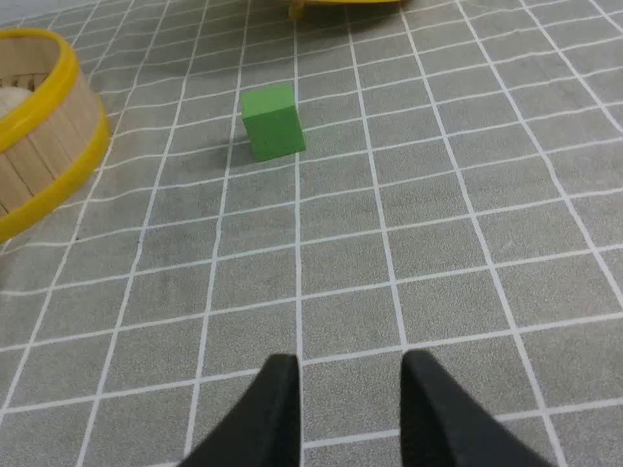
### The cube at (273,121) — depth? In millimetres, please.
About 385 millimetres.

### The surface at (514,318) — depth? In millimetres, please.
About 263 millimetres.

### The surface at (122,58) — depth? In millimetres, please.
About 586 millimetres.

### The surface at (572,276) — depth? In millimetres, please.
About 274 millimetres.

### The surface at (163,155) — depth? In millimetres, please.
About 433 millimetres.

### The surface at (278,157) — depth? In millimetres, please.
About 401 millimetres.

